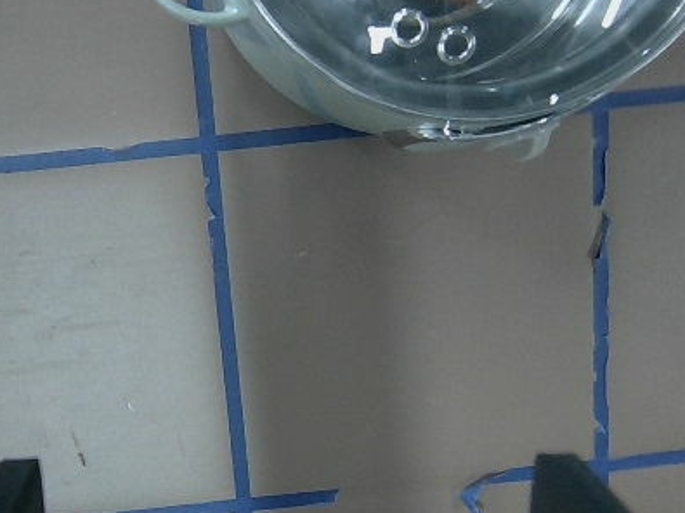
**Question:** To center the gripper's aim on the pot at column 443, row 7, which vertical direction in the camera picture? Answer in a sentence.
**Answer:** Go up.

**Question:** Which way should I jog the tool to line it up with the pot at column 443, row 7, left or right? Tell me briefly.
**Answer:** Confirmed: right.

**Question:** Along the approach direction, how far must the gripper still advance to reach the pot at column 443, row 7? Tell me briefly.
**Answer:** Approx. 31.3cm.

